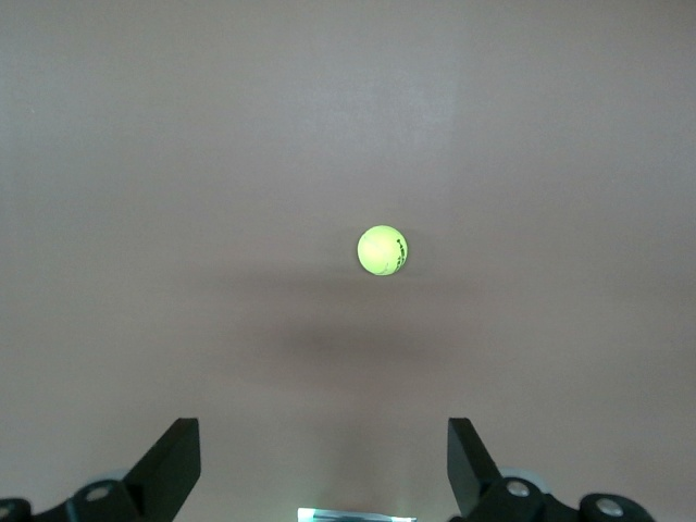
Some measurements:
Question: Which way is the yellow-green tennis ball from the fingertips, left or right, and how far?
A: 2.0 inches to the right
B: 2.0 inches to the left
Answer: A: 2.0 inches to the right

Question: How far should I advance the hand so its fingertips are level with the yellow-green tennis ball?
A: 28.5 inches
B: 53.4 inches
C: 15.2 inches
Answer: C: 15.2 inches

